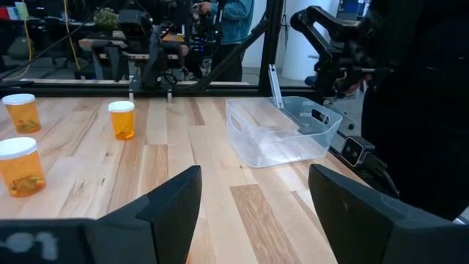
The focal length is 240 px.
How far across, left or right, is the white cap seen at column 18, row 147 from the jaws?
11.2 in to the left.

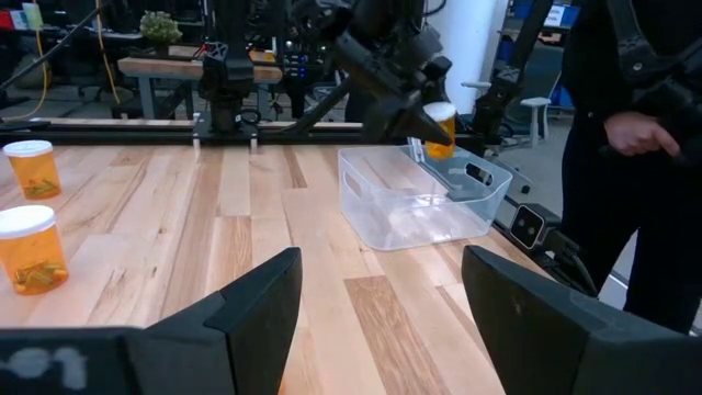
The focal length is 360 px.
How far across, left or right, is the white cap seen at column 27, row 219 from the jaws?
11.2 in to the left.

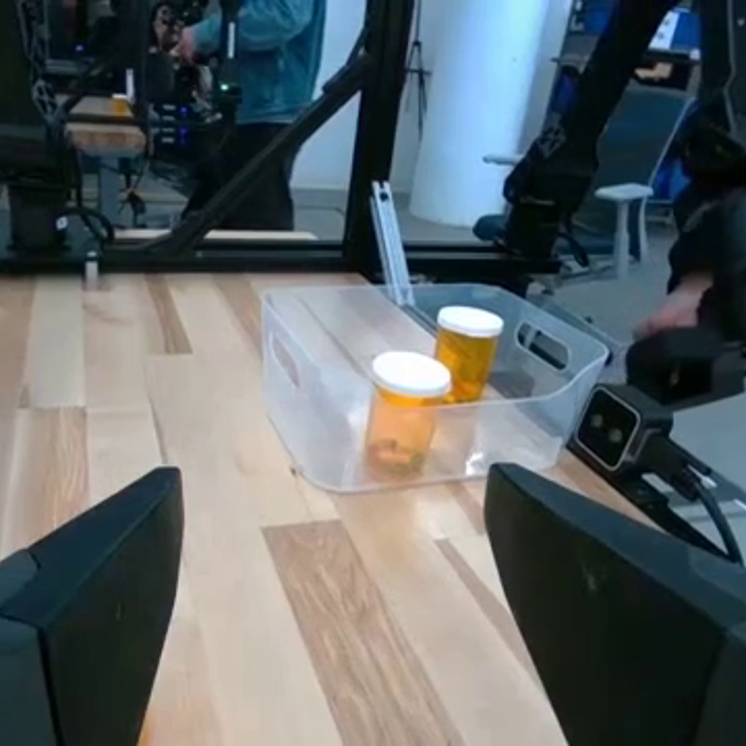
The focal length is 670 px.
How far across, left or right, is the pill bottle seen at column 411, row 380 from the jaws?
2.5 in to the right.

